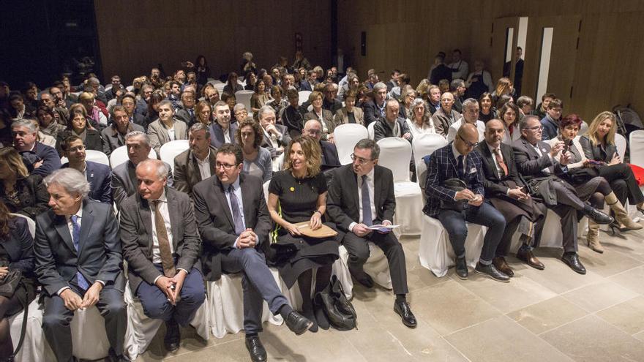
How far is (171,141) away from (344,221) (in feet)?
7.89

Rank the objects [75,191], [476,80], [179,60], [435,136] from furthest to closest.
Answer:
[179,60], [476,80], [435,136], [75,191]

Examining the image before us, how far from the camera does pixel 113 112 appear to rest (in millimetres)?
5281

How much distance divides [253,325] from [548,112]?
15.7 ft

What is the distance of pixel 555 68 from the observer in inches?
344

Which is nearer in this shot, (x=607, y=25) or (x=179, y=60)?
(x=607, y=25)

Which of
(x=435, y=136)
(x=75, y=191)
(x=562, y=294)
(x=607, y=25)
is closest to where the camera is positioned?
(x=75, y=191)

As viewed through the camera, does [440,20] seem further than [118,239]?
Yes

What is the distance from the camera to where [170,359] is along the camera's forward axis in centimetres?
310

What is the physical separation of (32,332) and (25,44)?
11.3 m

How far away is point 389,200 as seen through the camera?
12.7 ft

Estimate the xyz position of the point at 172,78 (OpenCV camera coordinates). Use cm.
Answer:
(-348, -238, 1078)

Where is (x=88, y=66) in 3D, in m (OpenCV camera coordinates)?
(-6.43, -3.16, 12.73)

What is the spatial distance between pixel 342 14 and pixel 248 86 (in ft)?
23.6

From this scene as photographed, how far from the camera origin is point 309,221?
363 centimetres

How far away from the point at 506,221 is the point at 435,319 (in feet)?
3.88

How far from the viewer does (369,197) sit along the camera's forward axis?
3.82 metres

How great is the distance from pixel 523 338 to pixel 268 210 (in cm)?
207

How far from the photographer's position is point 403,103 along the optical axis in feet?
25.0

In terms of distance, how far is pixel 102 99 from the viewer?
9.22 m

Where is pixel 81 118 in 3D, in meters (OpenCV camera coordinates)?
(-2.72, -0.71, 5.24)

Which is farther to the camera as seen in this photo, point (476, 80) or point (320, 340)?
point (476, 80)

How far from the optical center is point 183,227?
325cm
